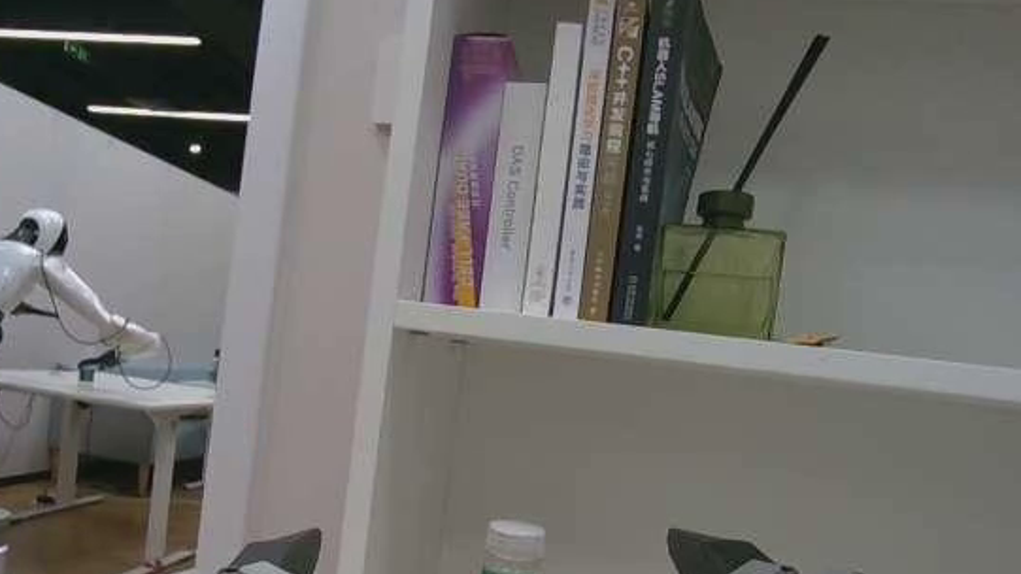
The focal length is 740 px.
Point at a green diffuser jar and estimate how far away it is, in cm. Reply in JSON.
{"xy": [718, 265], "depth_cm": 55.2}
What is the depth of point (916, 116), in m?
0.641
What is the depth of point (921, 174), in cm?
64.0
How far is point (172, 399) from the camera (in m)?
3.157
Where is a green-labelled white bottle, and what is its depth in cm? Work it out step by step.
Position in the image: (512, 565)
Opposite edges: (484, 562), (543, 569)
Apparent span = √((543 − 484)² + (569 − 562)²) = 59 px
Real span ≈ 3.9 cm
Distance from the camera = focal length × real span / apparent span = 740 × 3.9 / 59 = 48.9 cm
